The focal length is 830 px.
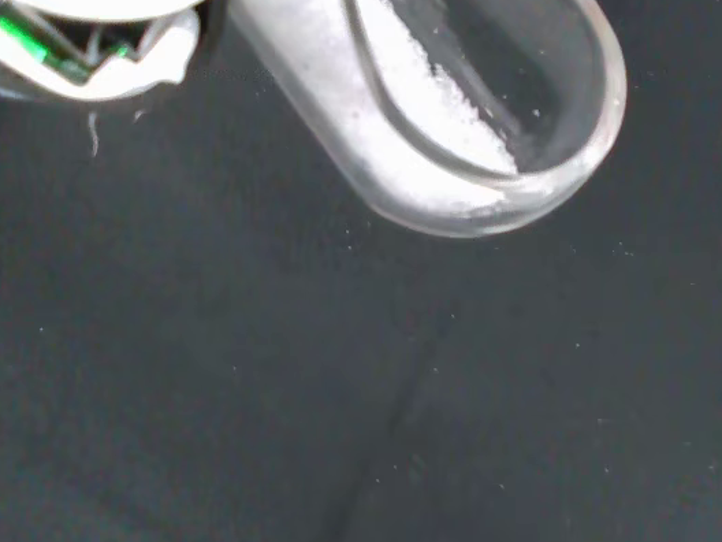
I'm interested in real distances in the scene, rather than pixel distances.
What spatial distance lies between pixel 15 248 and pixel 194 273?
0.06m

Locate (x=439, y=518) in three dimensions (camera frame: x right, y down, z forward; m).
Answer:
(0.034, 0.108, 0.363)

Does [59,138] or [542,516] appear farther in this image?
[542,516]

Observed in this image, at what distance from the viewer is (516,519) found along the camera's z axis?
390 millimetres

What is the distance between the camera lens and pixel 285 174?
0.34 meters

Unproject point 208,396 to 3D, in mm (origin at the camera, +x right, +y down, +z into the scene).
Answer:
(-56, 46, 306)

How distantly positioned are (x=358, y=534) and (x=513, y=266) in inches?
5.99

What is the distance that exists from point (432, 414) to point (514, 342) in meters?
0.06

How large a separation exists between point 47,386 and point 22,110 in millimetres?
92

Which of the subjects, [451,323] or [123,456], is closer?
[123,456]

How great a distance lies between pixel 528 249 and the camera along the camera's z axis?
0.42 meters

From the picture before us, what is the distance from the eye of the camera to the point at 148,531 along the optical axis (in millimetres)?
287

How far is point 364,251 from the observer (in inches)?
14.08

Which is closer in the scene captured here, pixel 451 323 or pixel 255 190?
pixel 255 190

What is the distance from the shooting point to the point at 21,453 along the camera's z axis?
0.27m

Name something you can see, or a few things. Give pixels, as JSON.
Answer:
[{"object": "weighing funnel", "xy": [472, 73]}]

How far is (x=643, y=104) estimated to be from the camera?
49.4 centimetres

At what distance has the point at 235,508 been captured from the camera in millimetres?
307
